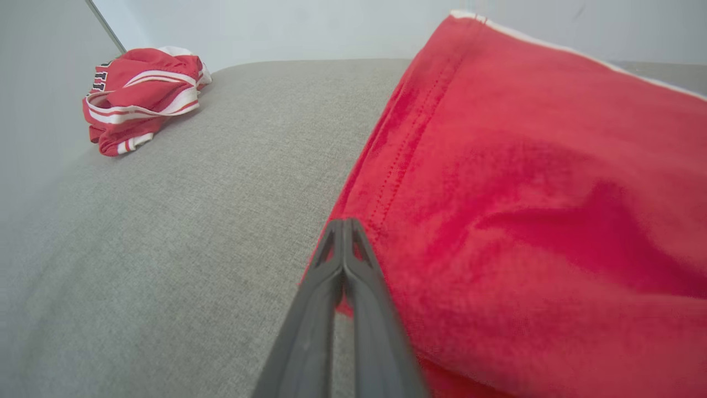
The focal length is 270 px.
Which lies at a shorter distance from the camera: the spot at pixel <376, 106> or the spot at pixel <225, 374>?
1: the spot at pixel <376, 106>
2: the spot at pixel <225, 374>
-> 2
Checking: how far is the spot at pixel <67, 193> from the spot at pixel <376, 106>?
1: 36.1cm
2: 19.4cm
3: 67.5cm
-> 1
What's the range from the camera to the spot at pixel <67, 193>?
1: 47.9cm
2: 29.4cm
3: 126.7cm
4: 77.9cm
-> 2
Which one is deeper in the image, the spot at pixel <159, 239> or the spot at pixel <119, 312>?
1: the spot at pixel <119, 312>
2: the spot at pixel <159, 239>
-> 2
